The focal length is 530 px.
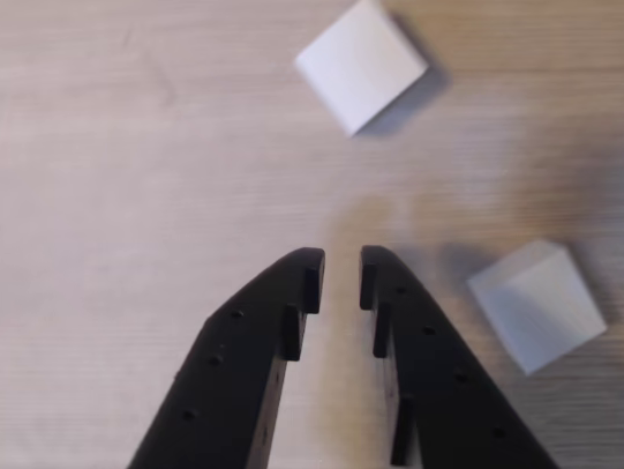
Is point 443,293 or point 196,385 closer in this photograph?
point 196,385

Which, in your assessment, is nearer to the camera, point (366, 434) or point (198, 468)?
point (198, 468)

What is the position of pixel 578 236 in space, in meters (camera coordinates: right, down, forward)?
(0.086, 0.001, 0.152)

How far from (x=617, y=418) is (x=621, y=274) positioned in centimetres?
5.2

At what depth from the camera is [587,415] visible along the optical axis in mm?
152

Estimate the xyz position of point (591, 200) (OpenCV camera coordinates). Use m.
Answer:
(0.090, -0.010, 0.150)

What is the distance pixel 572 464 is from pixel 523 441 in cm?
11.6

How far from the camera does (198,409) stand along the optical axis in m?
0.076

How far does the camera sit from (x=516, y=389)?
158 millimetres

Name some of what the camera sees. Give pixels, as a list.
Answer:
- block (536, 306)

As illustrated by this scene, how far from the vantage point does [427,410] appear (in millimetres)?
77

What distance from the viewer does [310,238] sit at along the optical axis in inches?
6.71

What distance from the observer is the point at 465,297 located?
0.530 feet

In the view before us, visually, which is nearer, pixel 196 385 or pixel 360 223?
pixel 196 385

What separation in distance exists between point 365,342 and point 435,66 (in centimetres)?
9.2

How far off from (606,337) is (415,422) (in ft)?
0.366

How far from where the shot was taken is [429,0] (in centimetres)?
15.7

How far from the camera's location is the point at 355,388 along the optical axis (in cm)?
17.0
